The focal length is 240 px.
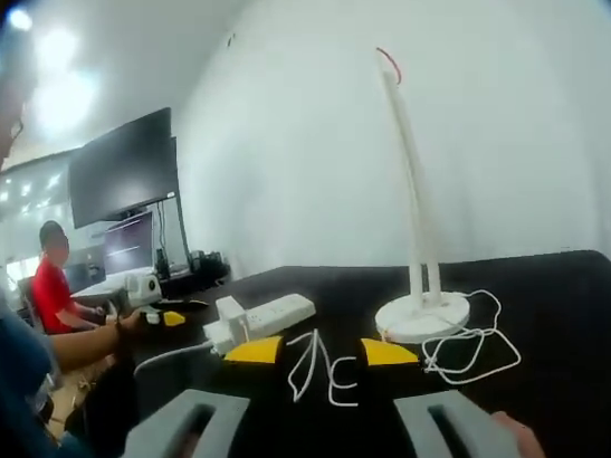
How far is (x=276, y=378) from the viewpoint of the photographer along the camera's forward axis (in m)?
0.071

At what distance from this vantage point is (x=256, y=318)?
1.260ft

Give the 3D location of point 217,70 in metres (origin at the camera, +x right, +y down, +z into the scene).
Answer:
(-0.706, -1.220, 1.434)

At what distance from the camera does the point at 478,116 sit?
1.343ft

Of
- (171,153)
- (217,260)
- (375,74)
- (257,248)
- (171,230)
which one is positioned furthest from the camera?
(171,230)

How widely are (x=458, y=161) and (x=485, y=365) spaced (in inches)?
19.36

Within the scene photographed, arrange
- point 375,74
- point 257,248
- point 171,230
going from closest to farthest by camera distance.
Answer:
point 375,74 < point 257,248 < point 171,230

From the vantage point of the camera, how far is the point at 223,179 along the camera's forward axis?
4.873ft

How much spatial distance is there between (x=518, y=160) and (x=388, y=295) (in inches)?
17.53

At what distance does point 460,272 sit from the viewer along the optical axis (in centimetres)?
44.7

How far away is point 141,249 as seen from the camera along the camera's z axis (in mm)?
762

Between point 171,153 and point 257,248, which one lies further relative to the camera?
point 257,248

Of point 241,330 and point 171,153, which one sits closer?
point 241,330

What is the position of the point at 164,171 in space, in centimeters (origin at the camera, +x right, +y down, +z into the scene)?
(-51.9, -21.0, 73.6)

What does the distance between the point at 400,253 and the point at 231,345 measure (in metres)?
0.528

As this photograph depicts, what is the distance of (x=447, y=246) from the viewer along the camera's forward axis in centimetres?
53.9

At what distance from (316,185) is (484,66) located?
2.289 feet

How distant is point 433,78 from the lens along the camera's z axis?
467 millimetres

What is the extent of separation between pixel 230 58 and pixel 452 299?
1782 mm

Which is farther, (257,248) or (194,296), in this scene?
(257,248)

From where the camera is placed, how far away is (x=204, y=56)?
151.2 cm

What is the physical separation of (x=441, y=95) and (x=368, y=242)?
0.503 metres

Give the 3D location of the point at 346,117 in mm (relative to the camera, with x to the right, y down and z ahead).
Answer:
(132, -369, 710)
